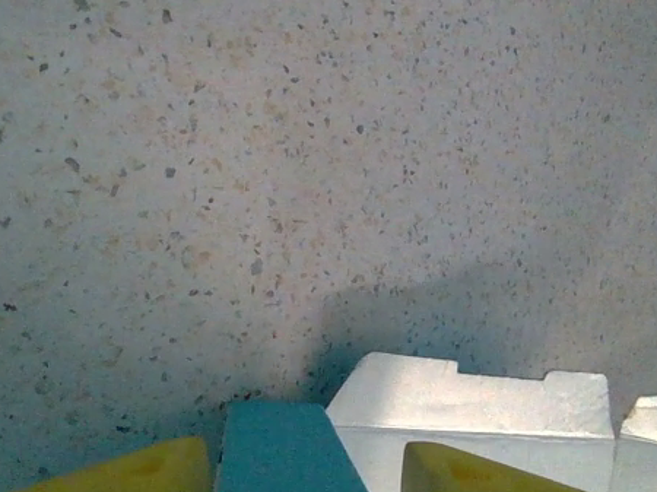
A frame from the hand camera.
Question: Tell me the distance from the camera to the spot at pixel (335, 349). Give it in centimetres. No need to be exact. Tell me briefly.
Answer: It's 19 centimetres away.

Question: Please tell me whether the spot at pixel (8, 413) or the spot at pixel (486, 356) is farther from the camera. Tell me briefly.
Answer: The spot at pixel (486, 356) is the more distant one.

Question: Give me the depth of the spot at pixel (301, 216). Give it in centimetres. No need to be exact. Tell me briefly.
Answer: Roughly 18 centimetres.

